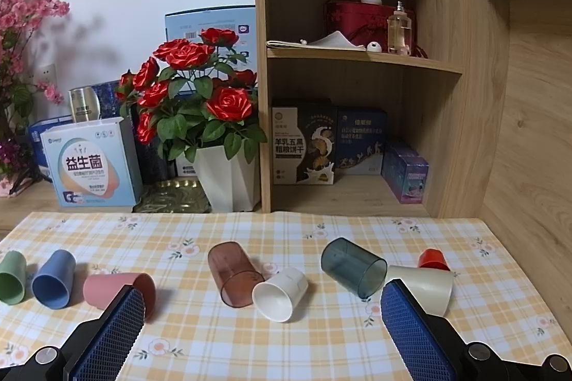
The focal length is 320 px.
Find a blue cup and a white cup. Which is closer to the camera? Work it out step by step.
Blue cup: pixel (52, 286), depth ≈ 47.1 cm
White cup: pixel (283, 290), depth ≈ 41.5 cm
Comparison: 41.5 < 47.1
Closer: white cup
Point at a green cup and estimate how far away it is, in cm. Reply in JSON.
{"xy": [3, 293], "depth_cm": 43.9}
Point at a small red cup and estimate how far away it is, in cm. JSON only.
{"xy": [432, 258], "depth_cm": 46.7}
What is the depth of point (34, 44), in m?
0.86
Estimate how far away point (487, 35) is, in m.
0.47
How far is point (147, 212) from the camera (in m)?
0.78
